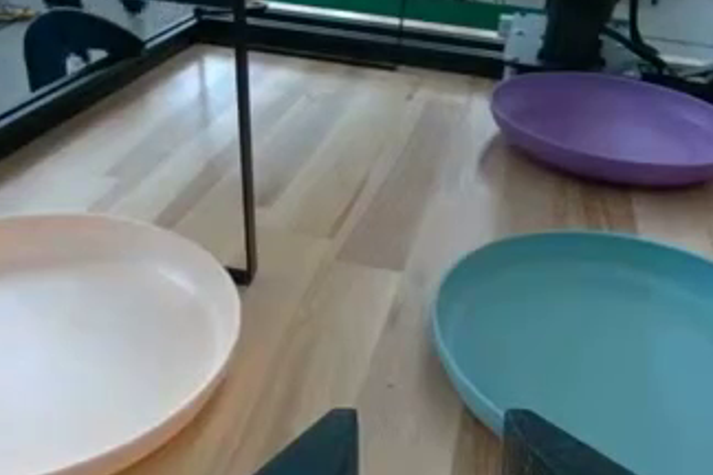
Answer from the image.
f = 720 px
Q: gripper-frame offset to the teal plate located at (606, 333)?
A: 10.3 centimeters right; 7.1 centimeters down; 23.0 centimeters forward
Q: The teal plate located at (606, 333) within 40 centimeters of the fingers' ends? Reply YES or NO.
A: YES
